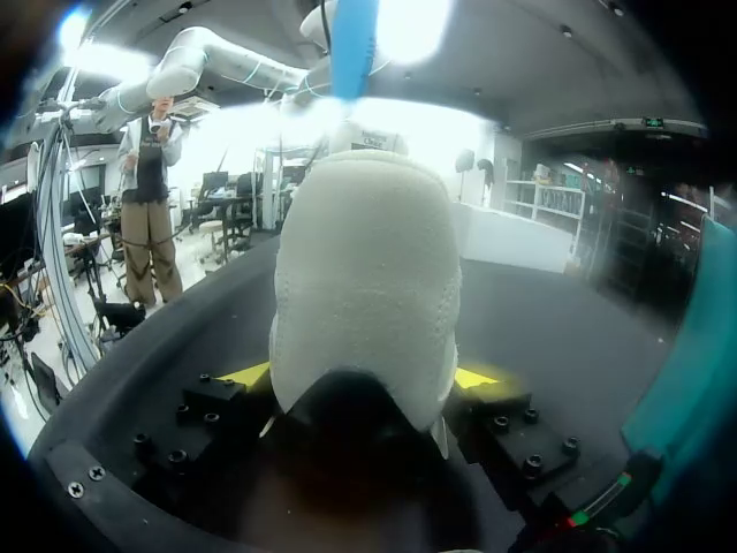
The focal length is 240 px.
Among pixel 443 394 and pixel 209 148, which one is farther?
pixel 209 148

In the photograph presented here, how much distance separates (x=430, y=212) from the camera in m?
0.070

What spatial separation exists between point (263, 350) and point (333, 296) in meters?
0.119

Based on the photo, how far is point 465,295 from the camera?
280 mm

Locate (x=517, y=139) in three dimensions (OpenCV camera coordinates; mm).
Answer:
(3480, -3087, 3899)

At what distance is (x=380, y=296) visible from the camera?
6.7 cm

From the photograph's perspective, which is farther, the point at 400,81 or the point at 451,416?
the point at 400,81

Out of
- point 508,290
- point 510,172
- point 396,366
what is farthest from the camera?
point 510,172

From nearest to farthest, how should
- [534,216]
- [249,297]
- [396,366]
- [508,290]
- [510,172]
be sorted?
[396,366]
[249,297]
[508,290]
[534,216]
[510,172]

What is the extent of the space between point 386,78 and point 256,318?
5.248 m

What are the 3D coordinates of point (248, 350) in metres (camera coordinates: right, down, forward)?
(-0.080, 0.051, 0.156)

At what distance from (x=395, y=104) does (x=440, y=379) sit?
5089mm

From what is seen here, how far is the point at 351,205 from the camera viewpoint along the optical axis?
0.220ft

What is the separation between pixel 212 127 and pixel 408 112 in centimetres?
394.7

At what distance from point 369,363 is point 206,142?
218.01 inches

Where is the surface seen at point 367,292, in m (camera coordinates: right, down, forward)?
(0.002, 0.004, 0.067)

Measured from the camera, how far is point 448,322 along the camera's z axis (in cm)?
7.5

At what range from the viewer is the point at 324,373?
0.069 metres

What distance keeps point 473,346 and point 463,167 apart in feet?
15.983

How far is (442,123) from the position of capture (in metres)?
3.922

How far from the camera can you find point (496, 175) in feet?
13.841

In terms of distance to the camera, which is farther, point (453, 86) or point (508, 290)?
point (453, 86)

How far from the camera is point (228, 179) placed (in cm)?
390.4
